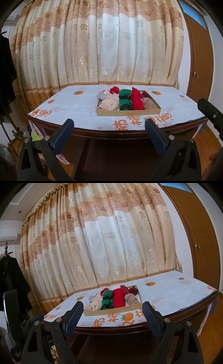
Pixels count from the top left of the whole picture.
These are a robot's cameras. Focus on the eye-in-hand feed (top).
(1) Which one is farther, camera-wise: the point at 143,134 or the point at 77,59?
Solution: point at 77,59
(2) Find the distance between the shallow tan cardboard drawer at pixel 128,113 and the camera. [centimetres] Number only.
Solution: 35.9
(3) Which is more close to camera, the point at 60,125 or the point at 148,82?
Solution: point at 60,125
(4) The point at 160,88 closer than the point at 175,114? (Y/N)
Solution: N
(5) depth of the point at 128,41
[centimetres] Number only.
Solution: 63.9
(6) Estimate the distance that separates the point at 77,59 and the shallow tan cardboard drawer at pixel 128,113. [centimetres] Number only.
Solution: 65.9
